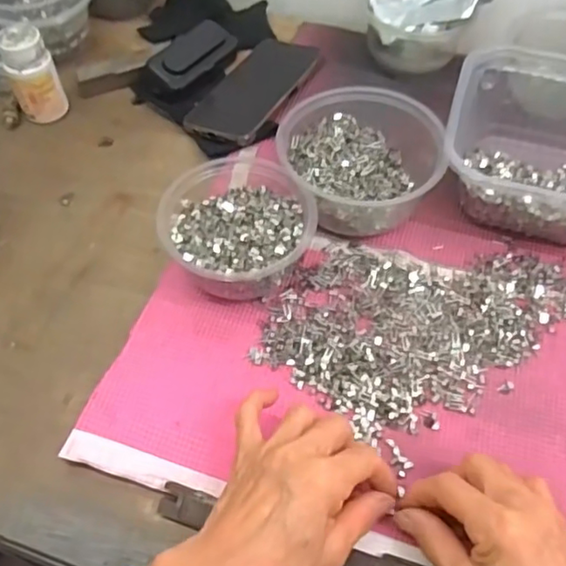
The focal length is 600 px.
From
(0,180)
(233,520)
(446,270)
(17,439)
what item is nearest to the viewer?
(233,520)

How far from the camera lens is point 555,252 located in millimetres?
495

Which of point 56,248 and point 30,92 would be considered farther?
point 30,92

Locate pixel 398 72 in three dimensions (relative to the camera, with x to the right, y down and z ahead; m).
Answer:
(0.119, -0.217, 0.619)

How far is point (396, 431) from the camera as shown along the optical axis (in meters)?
0.408

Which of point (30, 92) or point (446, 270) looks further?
point (30, 92)

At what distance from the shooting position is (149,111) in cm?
61.3

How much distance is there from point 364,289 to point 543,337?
13.9 cm

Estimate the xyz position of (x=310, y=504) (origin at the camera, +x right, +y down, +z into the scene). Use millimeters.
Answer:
(14, 114, 309)

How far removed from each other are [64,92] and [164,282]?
26.1 cm

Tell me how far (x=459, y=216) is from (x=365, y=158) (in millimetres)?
94

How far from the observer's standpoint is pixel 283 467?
32.6cm

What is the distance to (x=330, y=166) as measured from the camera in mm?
493

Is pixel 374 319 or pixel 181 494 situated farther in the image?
pixel 374 319

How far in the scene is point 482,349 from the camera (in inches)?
17.37

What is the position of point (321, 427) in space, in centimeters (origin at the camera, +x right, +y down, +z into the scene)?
(2.3, 8.8, 36.4)

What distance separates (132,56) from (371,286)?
36.9 centimetres

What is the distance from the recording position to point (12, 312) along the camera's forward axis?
0.474m

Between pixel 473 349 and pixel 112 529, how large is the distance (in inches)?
10.98

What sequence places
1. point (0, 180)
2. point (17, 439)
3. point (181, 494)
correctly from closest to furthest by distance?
1. point (181, 494)
2. point (17, 439)
3. point (0, 180)

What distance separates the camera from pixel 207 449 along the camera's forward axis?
15.94 inches

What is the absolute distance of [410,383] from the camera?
425mm

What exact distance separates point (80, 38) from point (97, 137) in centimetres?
14.1
